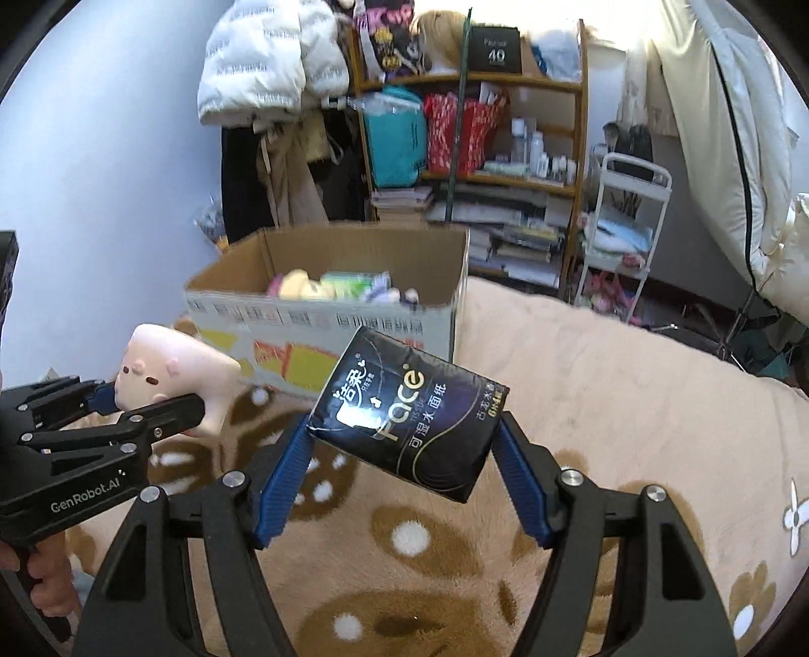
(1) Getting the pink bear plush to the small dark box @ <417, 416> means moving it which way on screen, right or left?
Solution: right
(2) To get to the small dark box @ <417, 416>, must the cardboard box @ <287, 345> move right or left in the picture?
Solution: right
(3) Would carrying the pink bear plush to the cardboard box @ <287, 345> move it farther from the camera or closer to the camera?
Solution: farther
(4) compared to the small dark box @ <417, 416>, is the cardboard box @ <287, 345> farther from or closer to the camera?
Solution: farther
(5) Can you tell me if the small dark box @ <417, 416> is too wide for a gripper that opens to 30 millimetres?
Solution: yes
